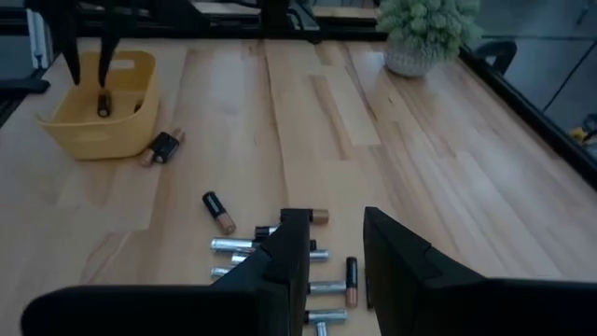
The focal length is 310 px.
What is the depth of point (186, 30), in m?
0.549
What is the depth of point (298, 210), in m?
0.303
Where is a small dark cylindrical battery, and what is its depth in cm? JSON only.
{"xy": [351, 260], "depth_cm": 27.6}
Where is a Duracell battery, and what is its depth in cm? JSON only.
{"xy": [227, 225], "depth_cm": 28.8}
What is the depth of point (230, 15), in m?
0.599
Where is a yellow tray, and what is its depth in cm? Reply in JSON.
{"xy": [94, 136], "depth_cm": 30.7}
